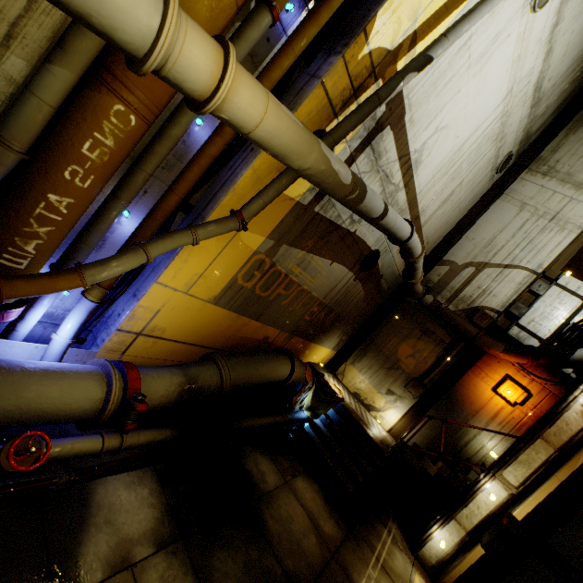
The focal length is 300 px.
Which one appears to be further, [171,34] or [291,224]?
[291,224]

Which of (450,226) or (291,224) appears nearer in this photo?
(291,224)

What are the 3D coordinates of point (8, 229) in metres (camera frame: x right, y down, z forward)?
(-2.92, -0.64, 3.04)

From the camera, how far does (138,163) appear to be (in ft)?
12.1

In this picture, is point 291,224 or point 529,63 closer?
point 291,224

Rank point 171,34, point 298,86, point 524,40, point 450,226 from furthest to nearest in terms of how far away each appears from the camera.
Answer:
1. point 450,226
2. point 524,40
3. point 298,86
4. point 171,34

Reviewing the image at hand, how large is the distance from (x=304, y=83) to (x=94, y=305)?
183 inches

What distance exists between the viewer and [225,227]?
4507mm

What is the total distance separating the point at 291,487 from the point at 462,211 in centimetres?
1128

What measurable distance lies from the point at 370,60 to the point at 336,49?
0.65 m

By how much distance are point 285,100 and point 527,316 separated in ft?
35.2

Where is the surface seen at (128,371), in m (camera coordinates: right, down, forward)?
(-2.39, 1.18, 4.33)

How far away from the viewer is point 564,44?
8.45 meters

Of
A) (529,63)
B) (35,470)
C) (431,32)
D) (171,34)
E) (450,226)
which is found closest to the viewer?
(171,34)

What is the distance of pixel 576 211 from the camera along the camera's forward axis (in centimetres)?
1058

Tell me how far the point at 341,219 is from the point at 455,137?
4.11m

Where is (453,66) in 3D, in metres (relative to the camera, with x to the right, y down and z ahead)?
(3.32, -4.61, 6.10)

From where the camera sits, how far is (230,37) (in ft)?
11.7

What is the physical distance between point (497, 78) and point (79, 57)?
9.09 metres

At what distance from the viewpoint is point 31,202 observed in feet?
9.90

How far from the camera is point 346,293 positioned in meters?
9.63

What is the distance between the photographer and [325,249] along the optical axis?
733cm

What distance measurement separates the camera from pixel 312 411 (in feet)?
32.5
